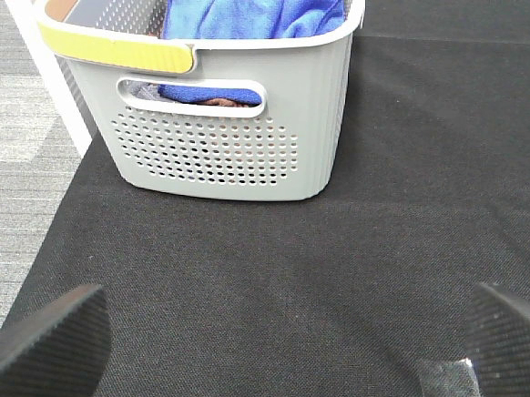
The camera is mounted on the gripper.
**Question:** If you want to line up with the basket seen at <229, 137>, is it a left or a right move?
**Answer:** left

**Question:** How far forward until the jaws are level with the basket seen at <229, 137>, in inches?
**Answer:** 11.2

